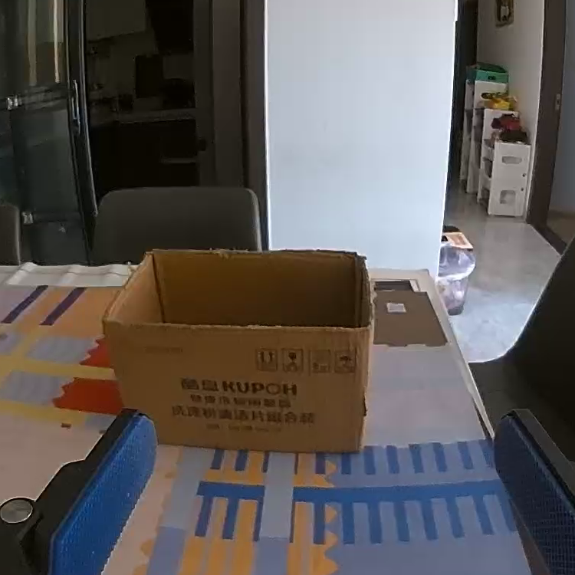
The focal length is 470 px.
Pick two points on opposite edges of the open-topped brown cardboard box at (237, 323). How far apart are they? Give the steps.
Real span ≈ 20.6 cm
Opposite edges: (237, 449), (238, 250)
Span in the image = √((238 − 237)² + (449 − 250)²) = 199 px
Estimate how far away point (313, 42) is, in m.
1.342
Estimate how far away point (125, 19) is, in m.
1.639
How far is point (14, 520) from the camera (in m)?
0.066
